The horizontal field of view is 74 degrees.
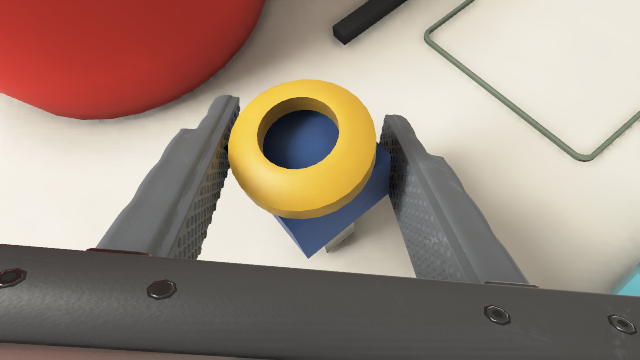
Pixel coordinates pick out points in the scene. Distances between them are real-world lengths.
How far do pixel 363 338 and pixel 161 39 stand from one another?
22.2 centimetres

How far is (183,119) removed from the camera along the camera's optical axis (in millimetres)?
282

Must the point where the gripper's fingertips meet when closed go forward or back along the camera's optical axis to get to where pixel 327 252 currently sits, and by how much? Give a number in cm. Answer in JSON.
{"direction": "forward", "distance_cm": 2.6}

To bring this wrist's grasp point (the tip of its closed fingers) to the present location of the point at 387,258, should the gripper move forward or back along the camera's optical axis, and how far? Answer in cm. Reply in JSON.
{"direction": "forward", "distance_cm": 2.1}

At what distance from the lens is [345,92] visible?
15.1 centimetres

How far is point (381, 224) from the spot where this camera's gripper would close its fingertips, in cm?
7.0

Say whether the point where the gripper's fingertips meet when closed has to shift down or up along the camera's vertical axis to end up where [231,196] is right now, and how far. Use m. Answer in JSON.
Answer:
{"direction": "down", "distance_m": 0.035}

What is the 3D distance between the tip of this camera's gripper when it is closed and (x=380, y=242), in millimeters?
75

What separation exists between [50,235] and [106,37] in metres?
0.126

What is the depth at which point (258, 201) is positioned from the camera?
14.0 cm

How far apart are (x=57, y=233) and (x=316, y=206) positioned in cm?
20.2

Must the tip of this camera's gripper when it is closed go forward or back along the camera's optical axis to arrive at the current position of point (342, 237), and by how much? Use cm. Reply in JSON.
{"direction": "forward", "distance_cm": 2.4}

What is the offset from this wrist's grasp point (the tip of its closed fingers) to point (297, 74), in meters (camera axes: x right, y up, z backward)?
(-0.011, 0.046, -0.079)

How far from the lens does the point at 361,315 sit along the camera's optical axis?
0.072 meters

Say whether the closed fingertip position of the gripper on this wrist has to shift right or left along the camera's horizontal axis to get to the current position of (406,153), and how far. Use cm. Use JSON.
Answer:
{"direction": "right", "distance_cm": 3.8}

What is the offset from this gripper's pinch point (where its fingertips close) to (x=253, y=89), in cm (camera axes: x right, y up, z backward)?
(-4.0, 3.6, -7.8)

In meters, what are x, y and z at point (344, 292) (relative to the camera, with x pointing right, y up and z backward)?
(0.004, -0.020, -0.076)

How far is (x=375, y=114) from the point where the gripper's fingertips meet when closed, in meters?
0.072

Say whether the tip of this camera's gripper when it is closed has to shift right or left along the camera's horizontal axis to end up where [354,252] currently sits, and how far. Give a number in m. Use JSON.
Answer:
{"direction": "right", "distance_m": 0.023}

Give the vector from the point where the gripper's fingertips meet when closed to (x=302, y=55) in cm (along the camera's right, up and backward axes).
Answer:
(-0.7, 6.1, -8.5)
